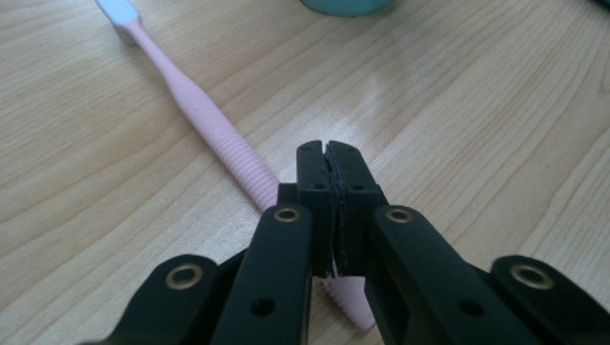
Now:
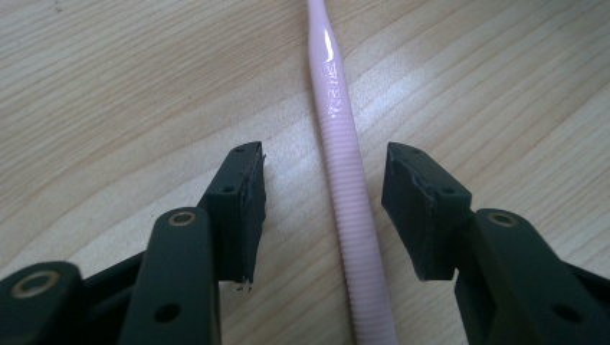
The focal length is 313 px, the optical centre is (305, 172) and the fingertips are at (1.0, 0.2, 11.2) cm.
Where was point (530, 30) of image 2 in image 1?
[349, 74]
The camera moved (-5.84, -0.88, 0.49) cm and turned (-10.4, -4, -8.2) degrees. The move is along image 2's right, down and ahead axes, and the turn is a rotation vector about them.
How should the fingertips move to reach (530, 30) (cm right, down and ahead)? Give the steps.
Match in image 1: (349, 74)
Lens distortion: small
Without the rotation = (349, 74) rotated by (10.4, 4, 8.2) degrees = (395, 15)
Shift in x = 395 - 530 = -135 px
Pixels from centre = 395 - 305 = 90 px
Depth = (focal length * move right - pixels from centre * move ahead) / shift = (313 * (-5.84) - 90 * 0.49) / (-135) = (-1827.92 - 44.1) / (-135) = -1872.02 / (-135) = 13.9 cm
Right of the camera = (x - centre x) * depth / focal length = (530 - 305) * 13.9 / 313 = 10.0 cm
Down from the camera = (y - centre y) * depth / focal length = (30 - 172) * 13.9 / 313 = -6.3 cm
From the fingertips = (right, down, depth) - fingertips = (10.0, -6.3, 13.9) - (1.0, 0.2, 11.2) = (9.0, -6.5, 2.7) cm
Would closing now pinch that exact spot? no
